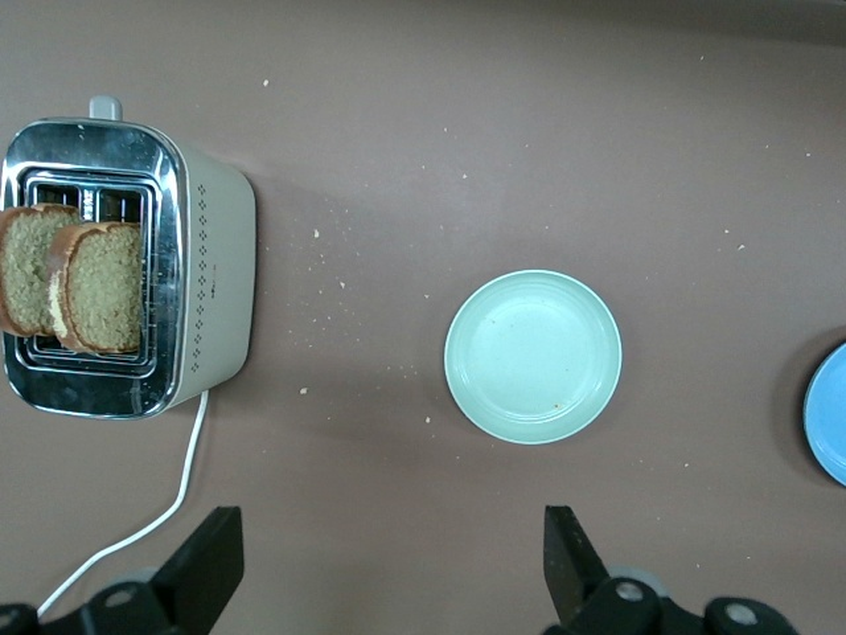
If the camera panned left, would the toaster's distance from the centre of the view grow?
No
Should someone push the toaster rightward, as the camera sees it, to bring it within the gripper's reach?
Yes
